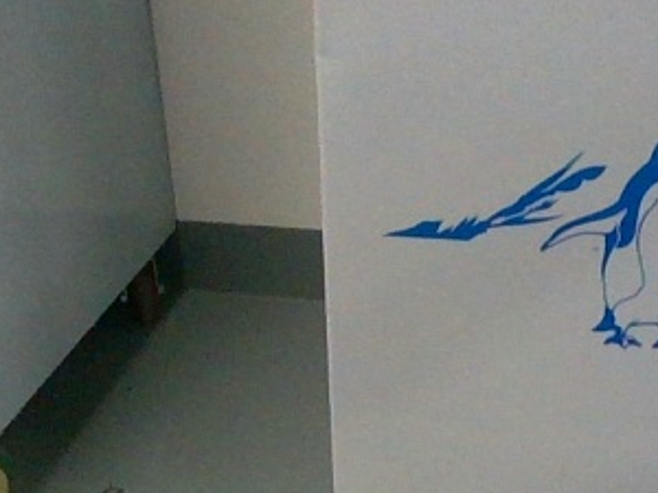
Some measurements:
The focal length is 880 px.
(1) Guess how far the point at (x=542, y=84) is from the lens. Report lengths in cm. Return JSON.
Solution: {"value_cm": 39.5}
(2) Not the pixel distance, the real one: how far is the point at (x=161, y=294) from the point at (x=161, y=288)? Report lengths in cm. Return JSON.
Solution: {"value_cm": 1.0}
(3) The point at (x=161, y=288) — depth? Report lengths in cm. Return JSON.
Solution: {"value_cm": 111.8}
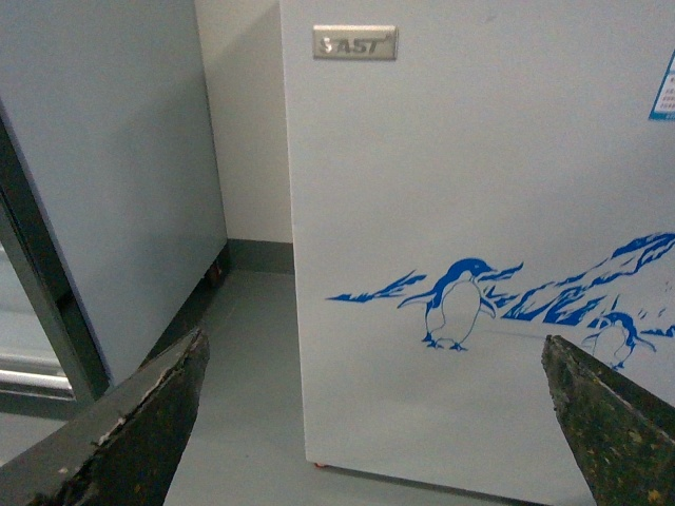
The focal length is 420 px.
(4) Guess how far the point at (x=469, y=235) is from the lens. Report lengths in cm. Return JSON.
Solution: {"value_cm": 40.9}
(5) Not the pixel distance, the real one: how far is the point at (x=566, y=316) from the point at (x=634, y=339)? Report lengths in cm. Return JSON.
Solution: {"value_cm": 7.5}
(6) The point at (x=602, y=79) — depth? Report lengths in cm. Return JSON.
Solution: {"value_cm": 31.1}
